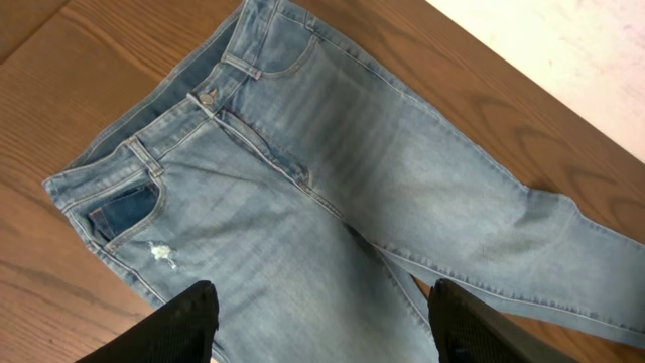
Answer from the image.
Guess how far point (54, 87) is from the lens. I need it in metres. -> 0.379 m.
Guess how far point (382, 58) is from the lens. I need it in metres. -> 0.484 m.
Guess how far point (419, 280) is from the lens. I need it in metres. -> 0.436 m.
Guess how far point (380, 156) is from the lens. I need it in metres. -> 0.455 m.
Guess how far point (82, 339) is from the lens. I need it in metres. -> 0.343 m.
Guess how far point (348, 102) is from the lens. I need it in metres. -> 0.459 m.
